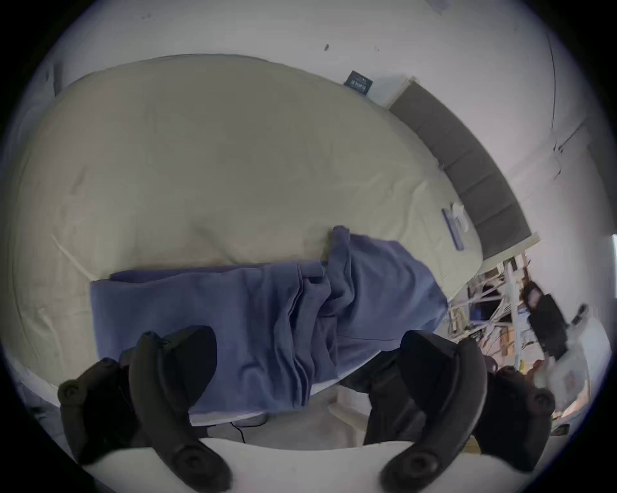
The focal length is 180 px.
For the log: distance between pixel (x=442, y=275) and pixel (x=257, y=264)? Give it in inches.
Approx. 17.9 inches

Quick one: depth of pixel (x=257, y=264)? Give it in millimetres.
Approx. 194 millimetres

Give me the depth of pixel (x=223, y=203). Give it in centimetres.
Approx. 20.0 centimetres

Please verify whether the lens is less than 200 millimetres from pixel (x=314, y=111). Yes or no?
No

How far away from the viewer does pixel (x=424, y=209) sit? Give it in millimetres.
Approx. 475 millimetres

